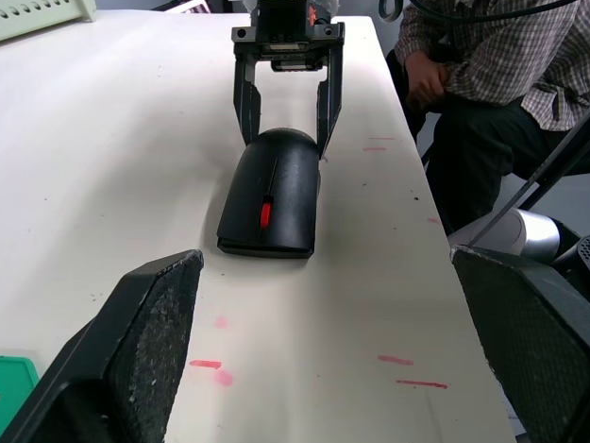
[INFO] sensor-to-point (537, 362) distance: 6.7 cm
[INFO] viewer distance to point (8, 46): 57.5 cm
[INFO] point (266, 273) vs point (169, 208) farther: point (169, 208)
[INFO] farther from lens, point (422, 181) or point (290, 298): point (422, 181)
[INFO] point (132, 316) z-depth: 6.3 cm
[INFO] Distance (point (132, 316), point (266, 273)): 15.4 cm
